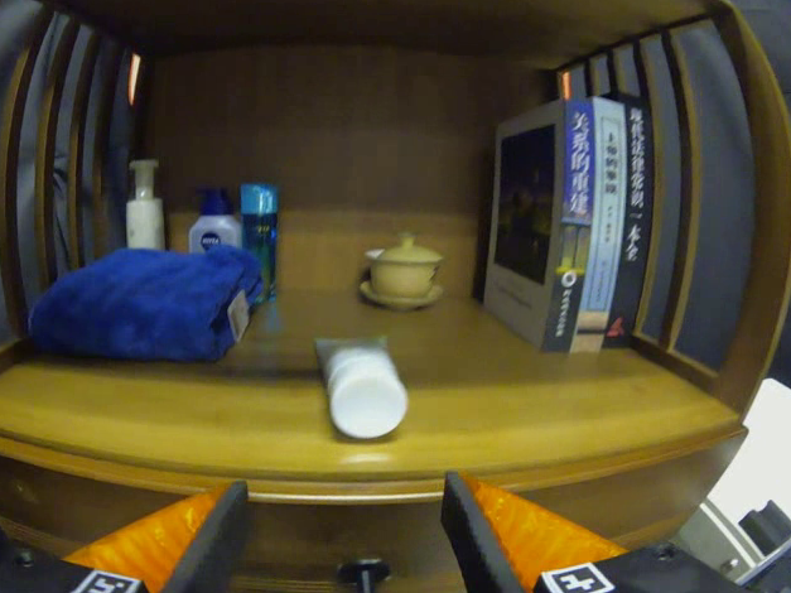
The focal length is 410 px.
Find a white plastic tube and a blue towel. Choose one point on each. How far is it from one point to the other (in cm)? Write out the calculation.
White plastic tube: pixel (363, 386), depth: about 19.1 cm
Blue towel: pixel (144, 303), depth: about 26.9 cm
Gap across the image: about 16.0 cm
Depth gap = 26.9 - 19.1 = 7.8 cm
Total distance = sqrt(gap across the image^2 + depth gap^2) = sqrt(16.0^2 + 7.8^2) = 17.8 cm
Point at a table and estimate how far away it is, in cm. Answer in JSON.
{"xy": [514, 422], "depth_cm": 21.8}
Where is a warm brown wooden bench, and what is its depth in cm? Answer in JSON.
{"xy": [136, 422], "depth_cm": 20.6}
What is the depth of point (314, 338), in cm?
34.3
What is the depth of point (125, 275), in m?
0.316
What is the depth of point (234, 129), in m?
0.438
